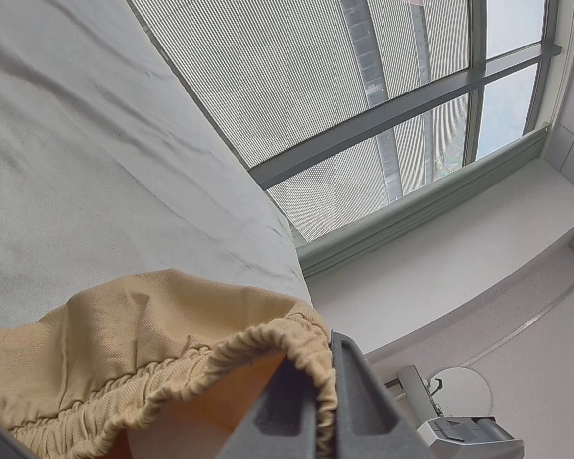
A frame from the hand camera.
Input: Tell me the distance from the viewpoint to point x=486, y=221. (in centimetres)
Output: 187.0 cm.
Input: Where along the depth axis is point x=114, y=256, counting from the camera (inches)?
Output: About 14.2 in.
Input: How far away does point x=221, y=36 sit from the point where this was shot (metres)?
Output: That's 0.938 m.
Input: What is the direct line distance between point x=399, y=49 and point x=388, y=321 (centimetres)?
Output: They're about 189.1 cm apart.
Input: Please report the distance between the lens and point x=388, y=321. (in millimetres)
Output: Roughly 1876 mm.
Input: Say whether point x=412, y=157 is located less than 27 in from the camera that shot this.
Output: No
